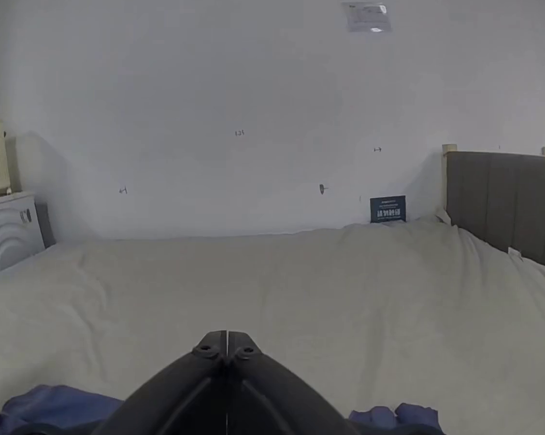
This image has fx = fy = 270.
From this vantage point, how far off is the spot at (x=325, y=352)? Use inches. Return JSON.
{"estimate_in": 17.4}
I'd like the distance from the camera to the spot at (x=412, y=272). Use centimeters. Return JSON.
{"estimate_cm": 67.9}
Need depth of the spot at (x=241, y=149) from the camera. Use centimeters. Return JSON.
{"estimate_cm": 119.5}
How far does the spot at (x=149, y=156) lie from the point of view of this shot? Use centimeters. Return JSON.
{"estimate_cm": 122.1}
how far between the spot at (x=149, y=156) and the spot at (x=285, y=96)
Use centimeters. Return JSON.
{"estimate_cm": 70.9}
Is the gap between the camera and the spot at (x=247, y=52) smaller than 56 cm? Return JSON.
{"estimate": false}
